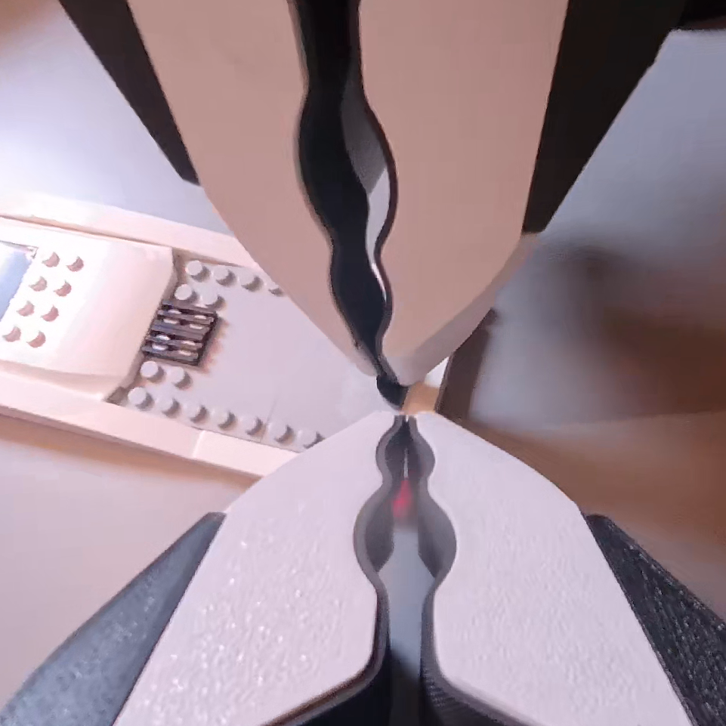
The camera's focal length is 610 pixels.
Guess how far the point at x=563, y=258 is from the lens. [cm] Use a full sentence.
=> The distance between the camera and the point at x=563, y=258 comes out to 16.8cm.
Determine whether the point at x=359, y=245 or the point at x=74, y=196 is closer to the camera. Use a full sentence.
=> Weighing the point at x=359, y=245 against the point at x=74, y=196 for camera distance, the nearer is the point at x=359, y=245.
From this vantage point, how far off is the point at x=35, y=644? [cm] Use a full sentence.
=> Measured from the camera, the point at x=35, y=644 is 14.6cm away.
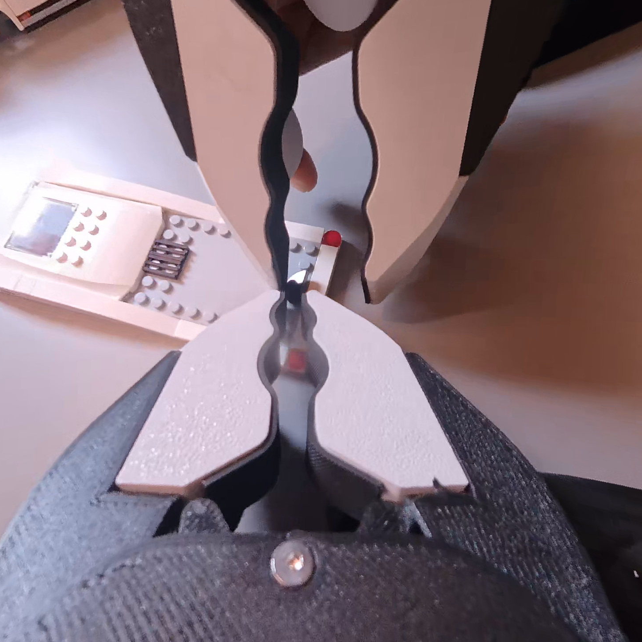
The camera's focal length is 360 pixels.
Guess how far the point at x=406, y=249 is from the lens. [cm] Use a full sentence.
=> The distance between the camera and the point at x=406, y=249 comes out to 11.1cm.
Determine whether the point at x=229, y=333 or the point at x=629, y=265 is closer to the camera. Use a full sentence.
=> Weighing the point at x=229, y=333 against the point at x=629, y=265 for camera distance, the nearer is the point at x=229, y=333.
From this vantage point, how far off is the point at x=225, y=273? [cm] Use a full sentence.
=> Measured from the camera, the point at x=225, y=273 is 15.4cm away.
